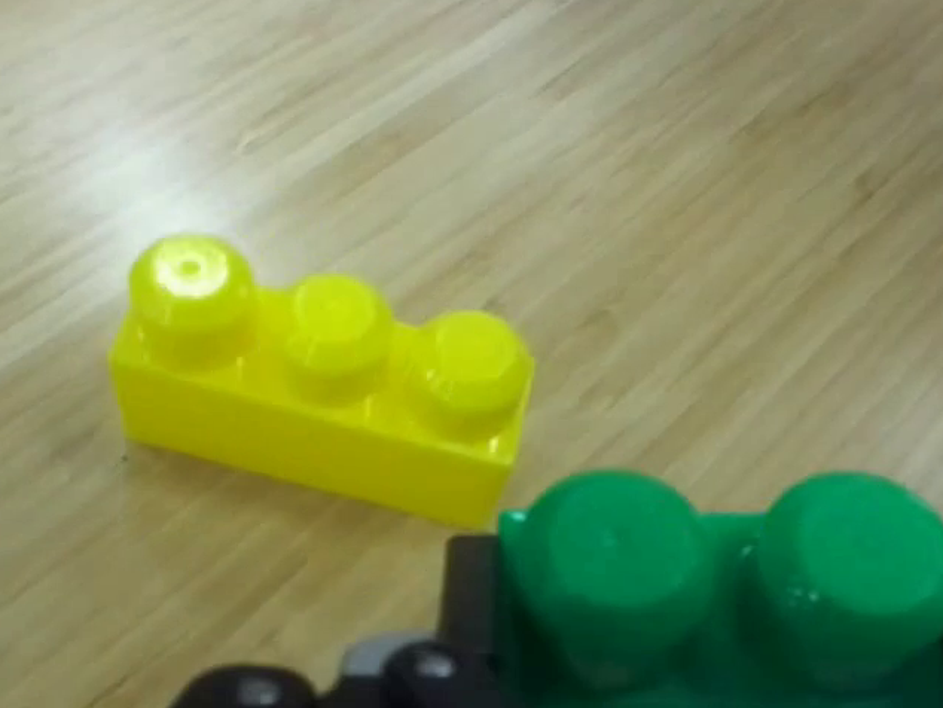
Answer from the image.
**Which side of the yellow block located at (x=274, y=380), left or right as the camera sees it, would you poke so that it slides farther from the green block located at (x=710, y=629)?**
right

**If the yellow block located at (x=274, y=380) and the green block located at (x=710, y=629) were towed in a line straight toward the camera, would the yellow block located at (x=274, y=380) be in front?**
no

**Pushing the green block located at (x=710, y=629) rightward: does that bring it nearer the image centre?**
no

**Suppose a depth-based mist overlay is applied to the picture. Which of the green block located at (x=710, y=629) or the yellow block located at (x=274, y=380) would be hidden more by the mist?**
the yellow block

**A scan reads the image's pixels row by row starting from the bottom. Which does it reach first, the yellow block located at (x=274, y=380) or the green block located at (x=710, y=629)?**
the green block

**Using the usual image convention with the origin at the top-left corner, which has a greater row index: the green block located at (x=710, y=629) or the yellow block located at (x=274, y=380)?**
the green block

